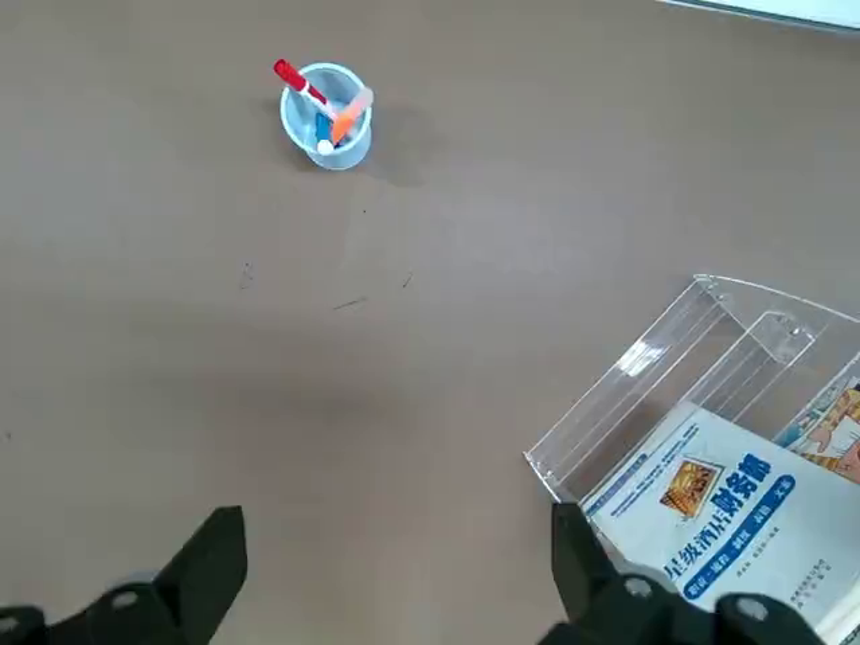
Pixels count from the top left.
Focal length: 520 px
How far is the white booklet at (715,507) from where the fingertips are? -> About 42.7 cm
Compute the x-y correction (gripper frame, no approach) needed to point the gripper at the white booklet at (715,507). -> Right 26.5 cm and down 14.7 cm
